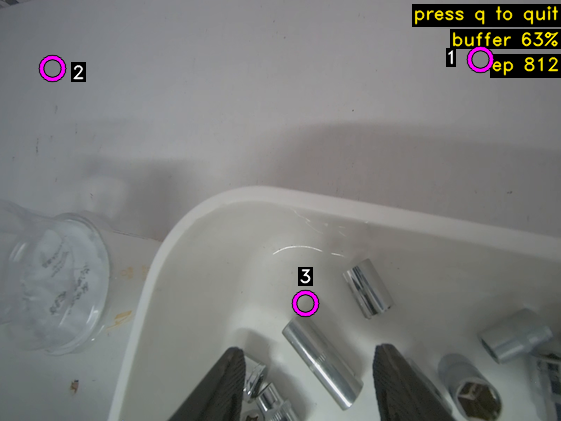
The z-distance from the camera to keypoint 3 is 5 inches.
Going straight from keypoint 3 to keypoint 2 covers 14 inches.
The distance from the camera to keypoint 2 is 11 inches.
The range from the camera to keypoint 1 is 5 inches.
